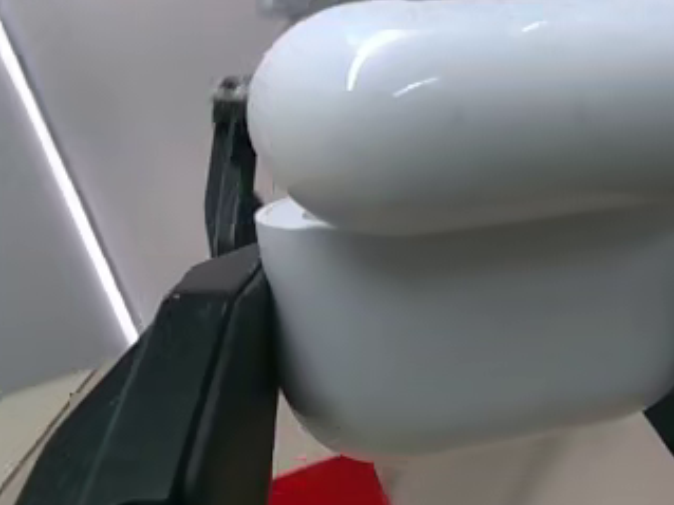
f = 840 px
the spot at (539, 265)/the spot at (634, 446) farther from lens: The spot at (634, 446)
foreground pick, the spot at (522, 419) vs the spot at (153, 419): The spot at (153, 419)
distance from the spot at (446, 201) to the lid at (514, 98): 0.011 meters
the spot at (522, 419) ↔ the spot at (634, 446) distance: 0.268 meters
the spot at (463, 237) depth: 0.081 meters
